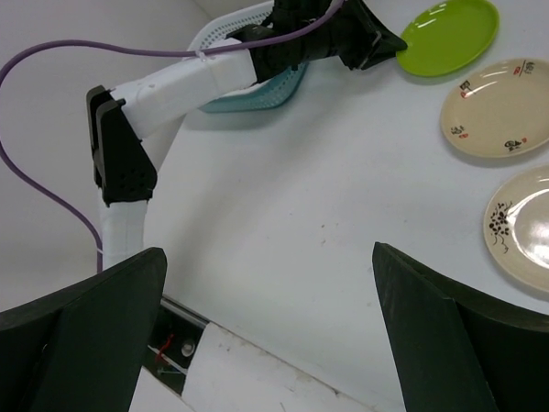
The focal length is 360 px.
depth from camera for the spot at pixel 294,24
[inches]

Estimated at 19.0 in.

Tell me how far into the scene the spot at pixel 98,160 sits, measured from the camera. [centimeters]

It's 45.0 cm away.

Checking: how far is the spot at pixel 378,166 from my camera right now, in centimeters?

Close to 54.8 cm.

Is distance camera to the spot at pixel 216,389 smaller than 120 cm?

Yes

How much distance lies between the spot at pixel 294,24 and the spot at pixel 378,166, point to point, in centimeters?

~23.4 cm

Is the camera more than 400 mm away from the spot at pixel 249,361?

Yes

